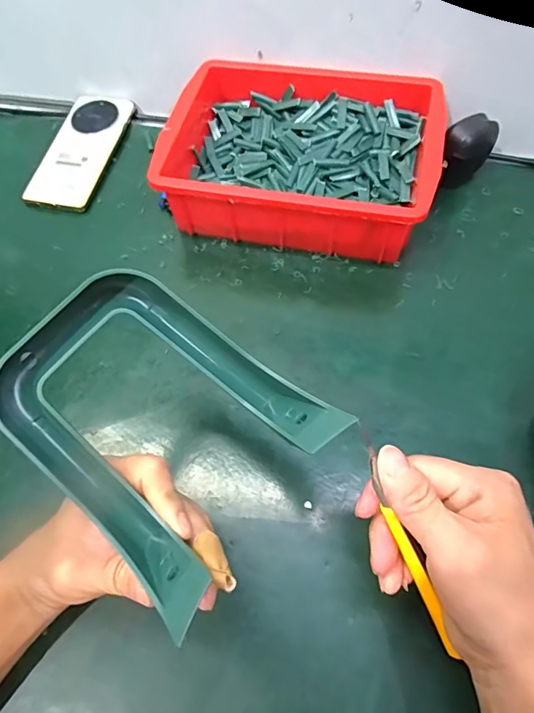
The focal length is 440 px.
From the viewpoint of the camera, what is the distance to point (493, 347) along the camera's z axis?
1.221ft

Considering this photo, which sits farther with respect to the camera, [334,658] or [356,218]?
[356,218]

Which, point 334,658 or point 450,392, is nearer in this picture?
point 334,658

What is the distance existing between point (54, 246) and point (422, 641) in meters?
0.467

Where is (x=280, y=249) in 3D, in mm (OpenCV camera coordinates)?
(13, -104, 434)

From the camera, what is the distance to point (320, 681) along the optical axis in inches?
10.85

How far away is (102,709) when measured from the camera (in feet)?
0.922

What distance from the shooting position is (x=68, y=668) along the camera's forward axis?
29.0 centimetres

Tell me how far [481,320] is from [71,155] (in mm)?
461

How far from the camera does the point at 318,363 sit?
379 mm

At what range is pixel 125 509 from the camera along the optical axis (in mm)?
244

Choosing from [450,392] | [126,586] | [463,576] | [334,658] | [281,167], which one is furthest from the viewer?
[281,167]

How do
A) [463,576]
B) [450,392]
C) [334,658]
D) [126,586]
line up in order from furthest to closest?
[450,392]
[334,658]
[126,586]
[463,576]

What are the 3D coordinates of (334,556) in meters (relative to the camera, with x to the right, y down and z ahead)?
(0.047, 0.140, 0.312)

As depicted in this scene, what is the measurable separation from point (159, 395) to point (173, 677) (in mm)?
197

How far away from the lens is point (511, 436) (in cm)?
33.7

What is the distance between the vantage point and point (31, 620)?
0.263 metres

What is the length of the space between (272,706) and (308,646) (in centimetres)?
3.9

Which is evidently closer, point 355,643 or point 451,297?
point 355,643

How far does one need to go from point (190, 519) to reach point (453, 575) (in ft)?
0.430

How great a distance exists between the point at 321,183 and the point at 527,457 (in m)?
0.301

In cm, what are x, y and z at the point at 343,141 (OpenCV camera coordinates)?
(7.7, -21.6, 44.6)

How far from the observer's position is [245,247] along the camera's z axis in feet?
1.439
